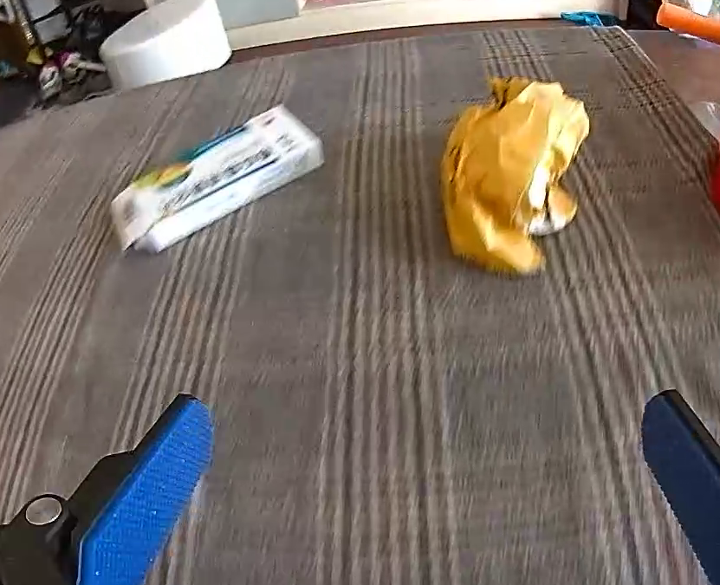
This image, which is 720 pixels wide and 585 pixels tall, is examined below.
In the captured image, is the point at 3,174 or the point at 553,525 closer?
the point at 553,525

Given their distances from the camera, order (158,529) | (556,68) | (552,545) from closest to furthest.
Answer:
(158,529) < (552,545) < (556,68)

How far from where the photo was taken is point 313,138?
381mm

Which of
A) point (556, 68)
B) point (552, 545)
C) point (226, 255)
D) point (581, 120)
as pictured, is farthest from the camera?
point (556, 68)

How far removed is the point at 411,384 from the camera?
26.3 centimetres

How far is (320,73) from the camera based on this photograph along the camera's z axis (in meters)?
0.49

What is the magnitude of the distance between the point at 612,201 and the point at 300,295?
207mm

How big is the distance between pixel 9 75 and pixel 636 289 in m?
2.69

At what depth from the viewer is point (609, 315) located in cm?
26.3

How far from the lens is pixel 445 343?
27.4 cm

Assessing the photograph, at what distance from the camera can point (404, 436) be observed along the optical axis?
0.25 m

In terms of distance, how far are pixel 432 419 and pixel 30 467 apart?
0.24 metres

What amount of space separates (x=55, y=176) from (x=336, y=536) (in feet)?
1.48

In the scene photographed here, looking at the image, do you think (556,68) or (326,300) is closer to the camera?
(326,300)

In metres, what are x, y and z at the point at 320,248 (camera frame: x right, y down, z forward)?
(-0.025, -0.028, 0.335)

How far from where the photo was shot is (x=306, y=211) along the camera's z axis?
360 millimetres

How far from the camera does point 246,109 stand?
47.2 centimetres

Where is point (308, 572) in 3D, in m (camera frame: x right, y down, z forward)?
(-0.025, 0.123, 0.212)

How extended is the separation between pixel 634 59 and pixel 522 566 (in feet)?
1.47

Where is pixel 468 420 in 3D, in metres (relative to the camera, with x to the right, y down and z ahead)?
(0.050, 0.061, 0.245)

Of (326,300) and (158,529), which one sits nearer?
(158,529)

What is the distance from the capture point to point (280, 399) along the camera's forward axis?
0.27 m

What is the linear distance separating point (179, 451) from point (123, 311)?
261 millimetres
